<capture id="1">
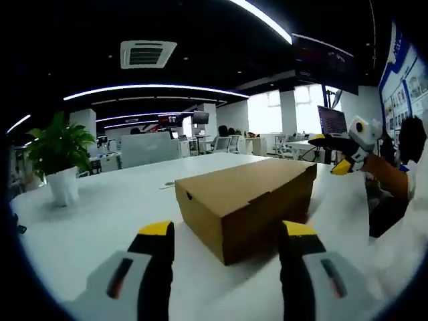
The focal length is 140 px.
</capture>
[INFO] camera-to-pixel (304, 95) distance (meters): 3.9
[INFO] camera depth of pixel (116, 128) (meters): 4.8
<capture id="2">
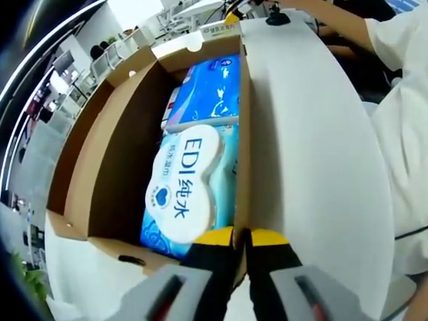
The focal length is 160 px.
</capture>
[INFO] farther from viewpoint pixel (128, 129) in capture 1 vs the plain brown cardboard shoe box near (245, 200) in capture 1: pixel (128, 129) in capture 1
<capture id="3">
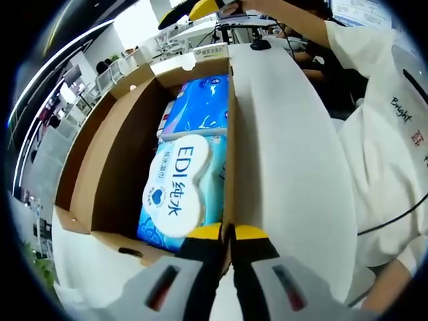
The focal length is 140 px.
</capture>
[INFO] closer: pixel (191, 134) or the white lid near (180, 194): white lid near (180, 194)
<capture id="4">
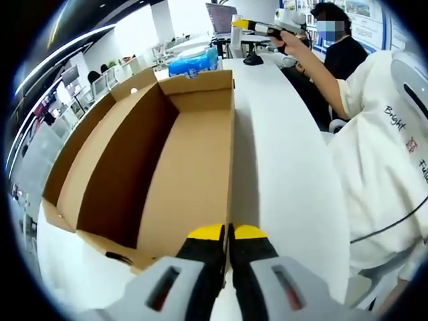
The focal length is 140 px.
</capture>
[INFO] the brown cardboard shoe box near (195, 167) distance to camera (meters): 0.2
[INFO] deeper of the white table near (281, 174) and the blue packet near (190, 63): blue packet
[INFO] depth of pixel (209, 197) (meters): 0.2
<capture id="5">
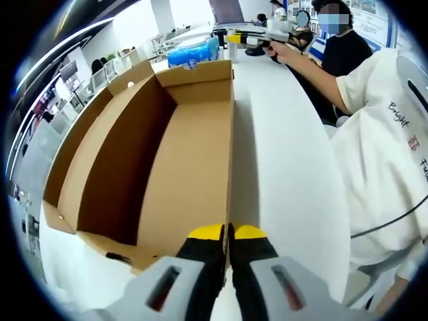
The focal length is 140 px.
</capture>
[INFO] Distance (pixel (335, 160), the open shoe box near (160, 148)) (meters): 0.3
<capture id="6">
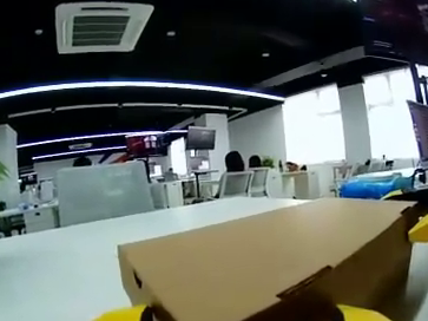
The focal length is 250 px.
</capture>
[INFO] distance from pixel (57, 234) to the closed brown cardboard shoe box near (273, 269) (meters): 0.9
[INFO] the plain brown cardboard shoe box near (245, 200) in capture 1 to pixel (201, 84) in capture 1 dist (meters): 4.9
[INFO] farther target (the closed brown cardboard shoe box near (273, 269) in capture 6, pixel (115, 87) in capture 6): pixel (115, 87) in capture 6
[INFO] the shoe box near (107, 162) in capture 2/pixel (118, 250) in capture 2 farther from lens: shoe box near (107, 162) in capture 2
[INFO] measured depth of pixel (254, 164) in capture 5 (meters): 0.2
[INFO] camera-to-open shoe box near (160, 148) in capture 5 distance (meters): 0.2
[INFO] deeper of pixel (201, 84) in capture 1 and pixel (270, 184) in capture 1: pixel (201, 84) in capture 1
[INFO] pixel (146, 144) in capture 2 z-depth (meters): 0.2
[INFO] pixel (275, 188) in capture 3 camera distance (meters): 0.2
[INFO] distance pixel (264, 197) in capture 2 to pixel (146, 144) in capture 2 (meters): 0.2
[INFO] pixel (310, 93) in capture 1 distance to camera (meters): 3.8
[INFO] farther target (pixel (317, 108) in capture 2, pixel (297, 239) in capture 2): pixel (317, 108) in capture 2
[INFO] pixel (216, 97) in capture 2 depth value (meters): 0.2
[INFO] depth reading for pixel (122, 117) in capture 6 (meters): 5.9
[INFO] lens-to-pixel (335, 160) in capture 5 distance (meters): 0.2
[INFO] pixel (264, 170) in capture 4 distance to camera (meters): 0.2
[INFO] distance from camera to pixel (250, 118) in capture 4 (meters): 0.3
